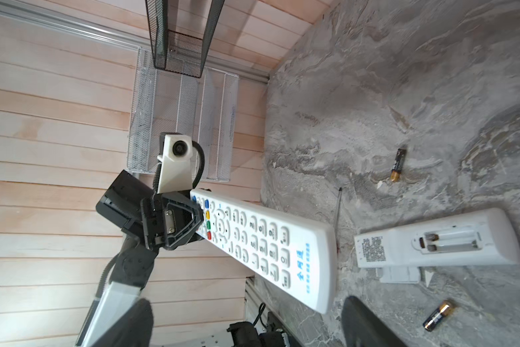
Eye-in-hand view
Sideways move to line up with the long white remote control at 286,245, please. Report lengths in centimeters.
Close to 2.6 cm to the right.
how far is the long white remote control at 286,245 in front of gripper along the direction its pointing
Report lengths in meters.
Around 0.045 m forward.
